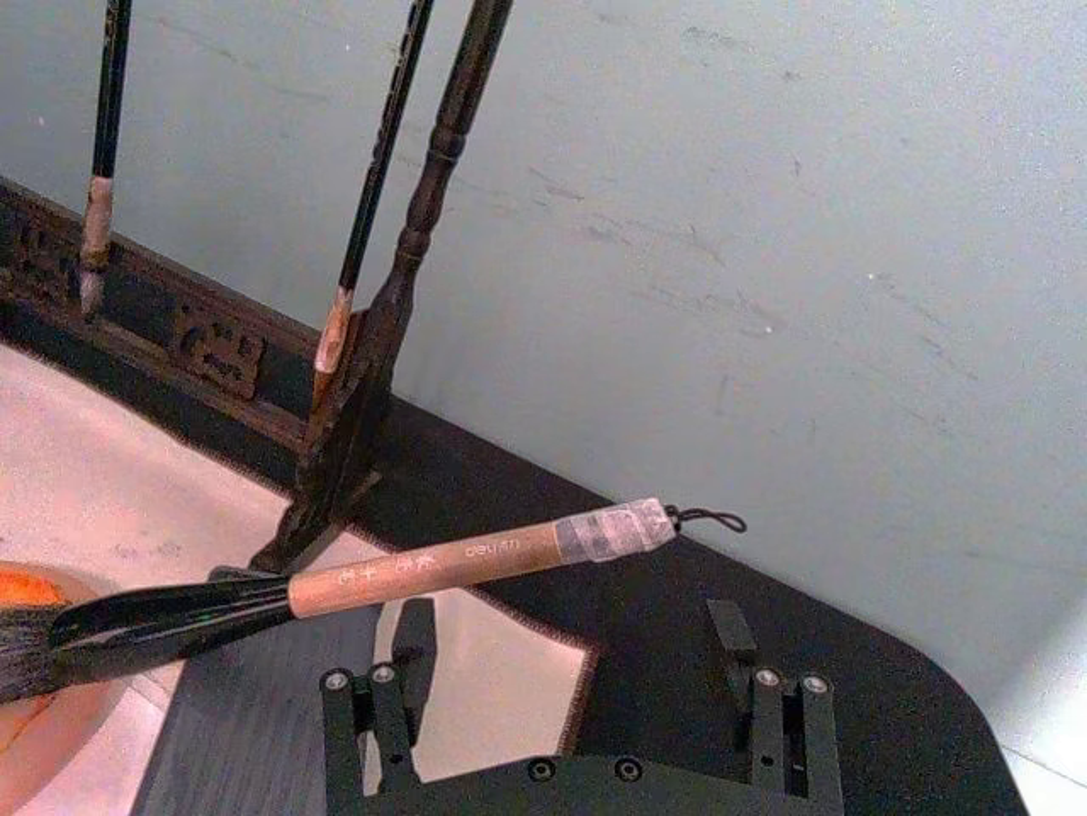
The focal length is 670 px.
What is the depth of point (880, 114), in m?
0.354
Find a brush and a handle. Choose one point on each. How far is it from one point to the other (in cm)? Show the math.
Brush: pixel (55, 646), depth ~ 19.9 cm
Handle: pixel (629, 527), depth ~ 18.9 cm
Difference in the image plane ~ 17.5 cm
Depth difference = 19.9 - 18.9 = 1.0 cm
Total distance = sqrt(difference in the image plane**2 + depth difference**2) = sqrt(17.5**2 + 1.0**2) = 17.5 cm
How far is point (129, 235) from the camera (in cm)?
51.5
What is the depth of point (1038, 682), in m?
0.440
